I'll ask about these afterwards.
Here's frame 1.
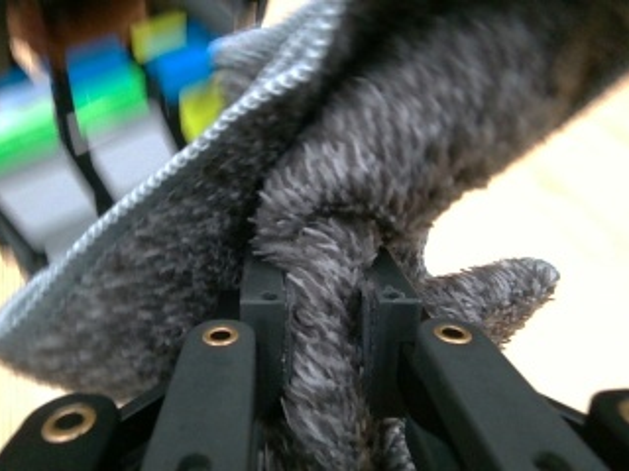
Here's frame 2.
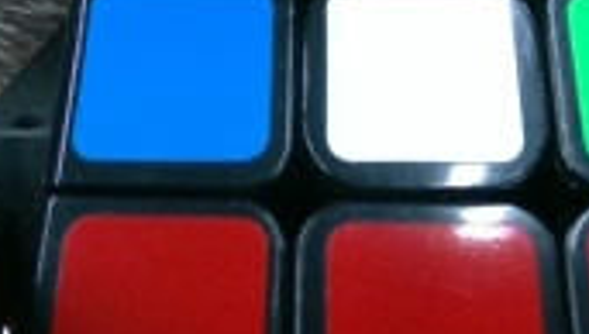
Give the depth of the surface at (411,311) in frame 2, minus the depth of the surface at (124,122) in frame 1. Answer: -31 millimetres
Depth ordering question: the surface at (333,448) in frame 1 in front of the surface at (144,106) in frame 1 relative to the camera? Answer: yes
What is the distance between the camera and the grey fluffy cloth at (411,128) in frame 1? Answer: 80 millimetres
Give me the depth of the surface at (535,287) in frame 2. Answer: 66 millimetres
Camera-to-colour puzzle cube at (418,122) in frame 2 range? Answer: 71 millimetres
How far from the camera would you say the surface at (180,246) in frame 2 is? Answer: 69 millimetres
